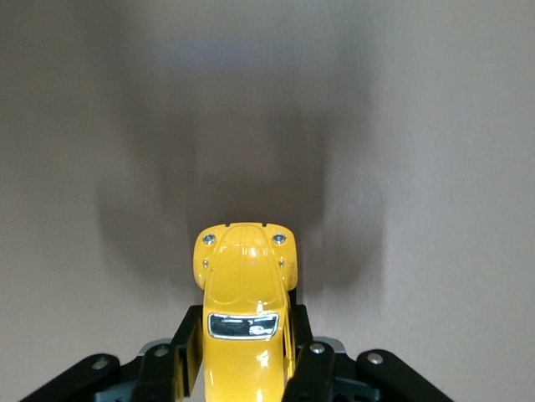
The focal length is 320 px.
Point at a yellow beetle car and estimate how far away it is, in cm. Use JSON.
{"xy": [244, 261], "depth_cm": 13.1}
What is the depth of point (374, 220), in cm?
15.4
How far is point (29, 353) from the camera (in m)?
0.184
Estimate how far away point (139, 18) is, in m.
0.144
